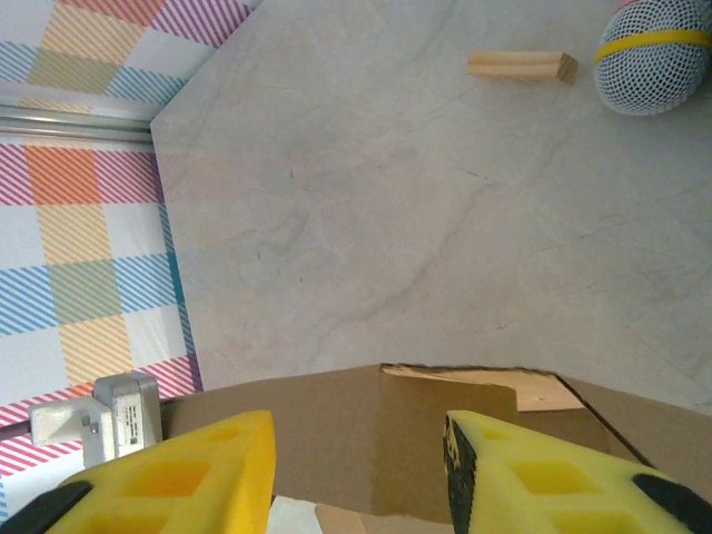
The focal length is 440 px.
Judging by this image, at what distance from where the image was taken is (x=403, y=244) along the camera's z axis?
37.5cm

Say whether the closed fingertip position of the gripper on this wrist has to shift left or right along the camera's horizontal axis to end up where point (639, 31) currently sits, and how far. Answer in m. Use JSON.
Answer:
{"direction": "right", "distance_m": 0.134}

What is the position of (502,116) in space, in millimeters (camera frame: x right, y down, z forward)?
(105, -106, 303)

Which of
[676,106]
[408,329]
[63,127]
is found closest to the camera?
[676,106]

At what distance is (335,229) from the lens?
0.430 metres

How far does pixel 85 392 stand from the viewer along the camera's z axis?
0.618m

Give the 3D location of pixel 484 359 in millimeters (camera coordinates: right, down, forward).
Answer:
(103, 70, 336)

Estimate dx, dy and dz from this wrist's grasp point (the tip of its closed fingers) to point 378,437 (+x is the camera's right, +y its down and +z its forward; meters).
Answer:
(0.006, 0.009, 0.020)

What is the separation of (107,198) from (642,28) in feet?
2.318

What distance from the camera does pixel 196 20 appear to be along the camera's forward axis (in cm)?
48.7

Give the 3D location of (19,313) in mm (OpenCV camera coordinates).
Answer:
(-444, 60, 580)

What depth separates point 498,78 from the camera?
28.0 centimetres

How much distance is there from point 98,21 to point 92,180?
0.278 metres

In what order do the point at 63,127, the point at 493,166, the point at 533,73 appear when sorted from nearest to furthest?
1. the point at 533,73
2. the point at 493,166
3. the point at 63,127

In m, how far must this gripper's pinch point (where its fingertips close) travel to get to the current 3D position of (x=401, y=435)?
0.025

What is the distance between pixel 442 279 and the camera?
0.353 metres

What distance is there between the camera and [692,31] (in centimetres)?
19.4

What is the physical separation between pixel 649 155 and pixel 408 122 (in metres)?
0.173

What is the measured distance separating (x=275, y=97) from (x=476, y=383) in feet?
1.395

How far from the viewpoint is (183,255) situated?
666 mm

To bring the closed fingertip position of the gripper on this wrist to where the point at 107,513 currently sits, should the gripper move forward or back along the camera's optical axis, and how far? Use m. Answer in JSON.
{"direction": "back", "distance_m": 0.035}

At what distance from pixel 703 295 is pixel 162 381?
69.4 cm

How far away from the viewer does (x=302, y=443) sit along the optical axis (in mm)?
136

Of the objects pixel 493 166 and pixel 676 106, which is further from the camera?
pixel 493 166

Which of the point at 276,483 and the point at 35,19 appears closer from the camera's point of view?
the point at 276,483

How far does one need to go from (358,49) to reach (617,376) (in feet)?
1.066

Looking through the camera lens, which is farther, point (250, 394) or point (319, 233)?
point (319, 233)
